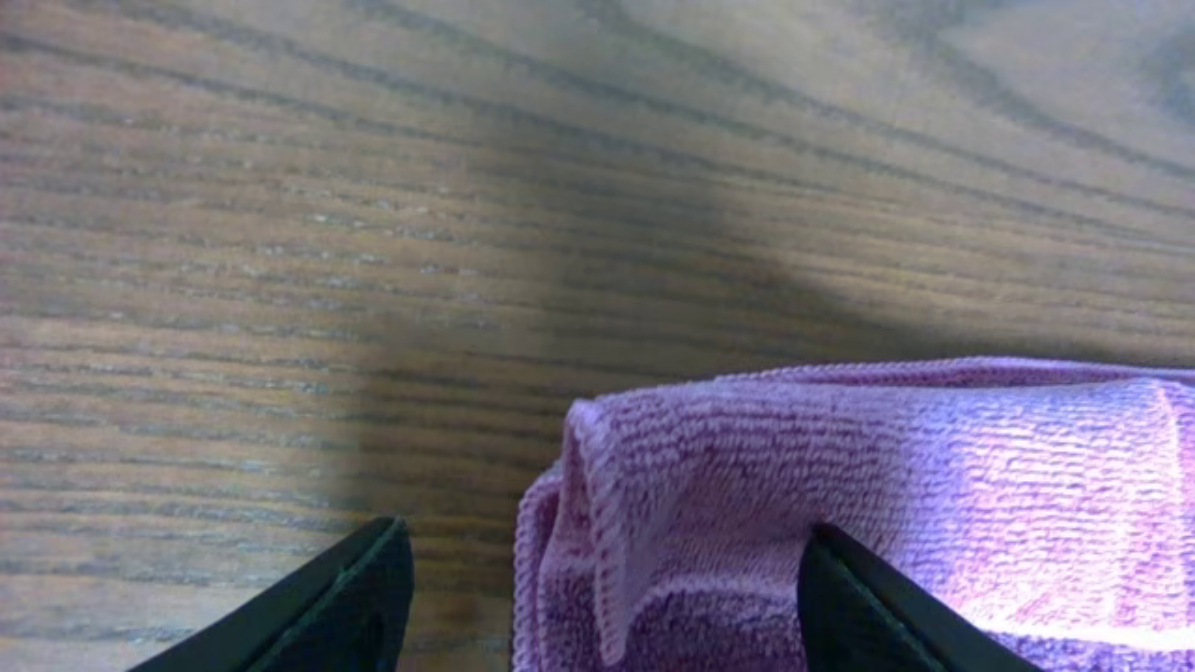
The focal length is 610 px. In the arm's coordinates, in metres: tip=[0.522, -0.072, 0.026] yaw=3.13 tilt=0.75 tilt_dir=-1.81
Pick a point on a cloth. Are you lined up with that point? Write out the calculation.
Cloth: pixel (1001, 467)
Spot straight below the gripper: (597, 552)
Gap right in the picture ≈ 0.076 m
Gap up in the picture ≈ 0.015 m
Picture right, in the arm's axes = (cos(yaw), sin(yaw)) = (cos(3.13), sin(3.13)) = (-1.000, 0.012)
Picture up, in the arm's axes = (-sin(yaw), cos(yaw)) = (-0.012, -1.000)
Move = gap right × picture right + gap up × picture up = 0.076 × (-1.000, 0.012) + 0.015 × (-0.012, -1.000) = (-0.076, -0.014) m
Target = tip + move = (0.522, -0.072) + (-0.076, -0.014) = (0.446, -0.086) m
Length of the move = √((-0.076)² + (-0.014)²) = 0.077 m
Lined up (within 0.02 m)? 0.077 ≥ 0.02, so no
